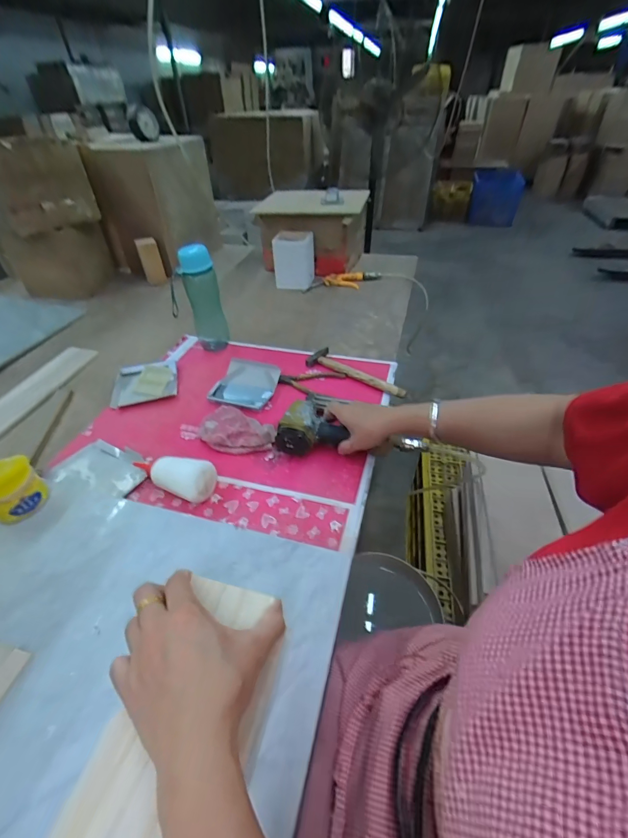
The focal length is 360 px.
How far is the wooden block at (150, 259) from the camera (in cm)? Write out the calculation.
Edges: (143, 238), (159, 285)
True size across the view ≈ 16.7 cm
Apparent size = √((159 − 143)² + (285 − 238)²) = 50 px
Depth = focal length × true size ÷ apparent size = 360 × 16.7 ÷ 50 = 120.2 cm
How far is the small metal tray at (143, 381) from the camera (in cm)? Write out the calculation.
Edges: (112, 391), (177, 378)
True size across the view ≈ 14.7 cm
Apparent size = √((177 − 112)² + (391 − 378)²) = 66 px
Depth = focal length × true size ÷ apparent size = 360 × 14.7 ÷ 66 = 80.2 cm
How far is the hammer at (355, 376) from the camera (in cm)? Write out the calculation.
Edges: (308, 356), (405, 390)
True size across the view ≈ 23.2 cm
Apparent size = √((405 − 308)² + (390 − 356)²) = 103 px
Depth = focal length × true size ÷ apparent size = 360 × 23.2 ÷ 103 = 81.1 cm
